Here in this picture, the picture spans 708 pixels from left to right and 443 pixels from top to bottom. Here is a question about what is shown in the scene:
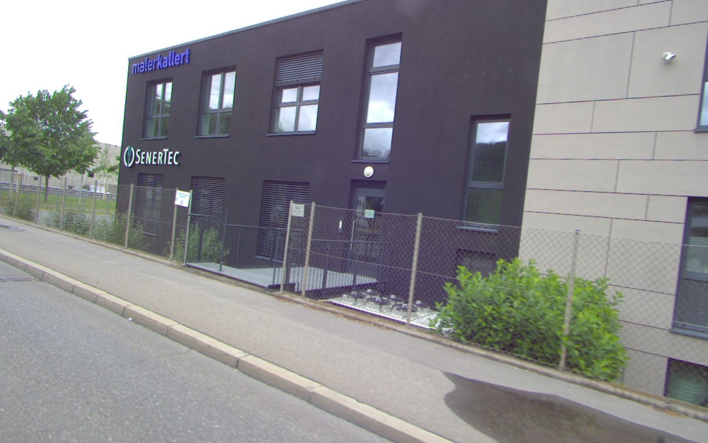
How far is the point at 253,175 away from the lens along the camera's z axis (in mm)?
13469

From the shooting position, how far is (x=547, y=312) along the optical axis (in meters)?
5.09

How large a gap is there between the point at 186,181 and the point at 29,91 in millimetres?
25607

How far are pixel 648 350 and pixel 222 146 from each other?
13.4m

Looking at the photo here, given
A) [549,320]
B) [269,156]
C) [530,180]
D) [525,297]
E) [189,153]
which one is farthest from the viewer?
[189,153]

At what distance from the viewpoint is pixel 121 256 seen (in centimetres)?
959

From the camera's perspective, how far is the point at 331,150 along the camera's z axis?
1159cm

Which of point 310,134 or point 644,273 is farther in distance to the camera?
point 310,134

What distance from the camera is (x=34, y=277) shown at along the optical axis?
724 centimetres

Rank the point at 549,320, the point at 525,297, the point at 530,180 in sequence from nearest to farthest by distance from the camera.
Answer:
the point at 549,320
the point at 525,297
the point at 530,180

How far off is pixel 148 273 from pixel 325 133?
6.03 meters

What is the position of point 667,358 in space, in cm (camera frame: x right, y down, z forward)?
(554, 232, 688)

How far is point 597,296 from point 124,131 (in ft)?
64.3

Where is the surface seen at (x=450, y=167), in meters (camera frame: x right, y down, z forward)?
(2.28, -1.21, 9.45)

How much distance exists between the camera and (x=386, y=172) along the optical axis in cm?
1051

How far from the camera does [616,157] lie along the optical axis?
24.7 feet

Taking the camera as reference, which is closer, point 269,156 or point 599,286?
point 599,286

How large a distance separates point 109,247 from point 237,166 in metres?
4.75

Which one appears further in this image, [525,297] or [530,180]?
[530,180]

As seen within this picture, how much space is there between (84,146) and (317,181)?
1052 inches

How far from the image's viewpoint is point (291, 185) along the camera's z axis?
12781 mm

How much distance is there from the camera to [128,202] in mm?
10329

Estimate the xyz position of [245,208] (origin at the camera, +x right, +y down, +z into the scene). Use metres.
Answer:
(-3.61, -0.41, 13.68)
